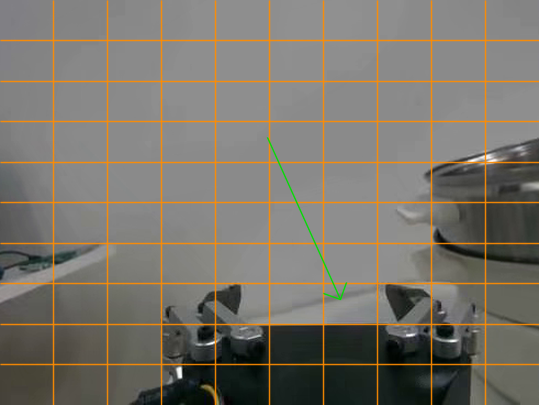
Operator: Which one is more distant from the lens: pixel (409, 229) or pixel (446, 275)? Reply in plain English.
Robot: Between pixel (409, 229) and pixel (446, 275), the object deeper in the scene is pixel (409, 229).
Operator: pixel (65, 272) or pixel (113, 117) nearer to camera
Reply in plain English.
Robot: In the comparison between pixel (65, 272) and pixel (113, 117), the closer to the camera is pixel (65, 272).
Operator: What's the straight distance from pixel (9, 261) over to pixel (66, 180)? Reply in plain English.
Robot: The 3D distance between pixel (9, 261) and pixel (66, 180) comes to 0.189 m.
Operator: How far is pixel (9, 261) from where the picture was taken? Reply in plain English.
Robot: The camera is separated from pixel (9, 261) by 0.733 m.
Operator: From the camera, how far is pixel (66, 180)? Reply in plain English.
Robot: Pixel (66, 180) lies at roughly 0.746 m from the camera.
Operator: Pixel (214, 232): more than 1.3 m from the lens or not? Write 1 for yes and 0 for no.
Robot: 0
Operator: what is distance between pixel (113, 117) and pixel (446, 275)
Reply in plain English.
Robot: Between pixel (113, 117) and pixel (446, 275), the distance is 0.648 m.
